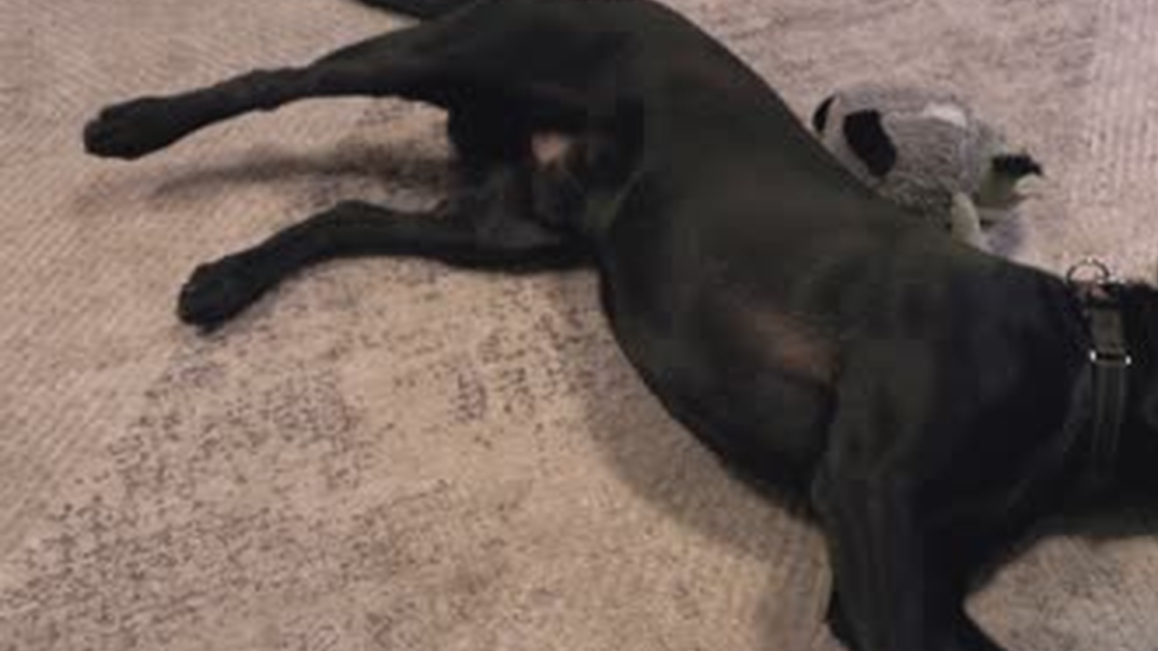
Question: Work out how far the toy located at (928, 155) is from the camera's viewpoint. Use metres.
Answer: 1.60 m

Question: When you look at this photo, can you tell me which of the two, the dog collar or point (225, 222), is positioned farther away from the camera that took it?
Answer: point (225, 222)

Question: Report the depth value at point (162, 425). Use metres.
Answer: 1.51 m

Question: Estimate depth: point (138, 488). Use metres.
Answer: 1.47 m

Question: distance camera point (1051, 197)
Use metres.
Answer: 1.77 m

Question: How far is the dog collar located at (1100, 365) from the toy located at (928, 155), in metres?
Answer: 0.28 m

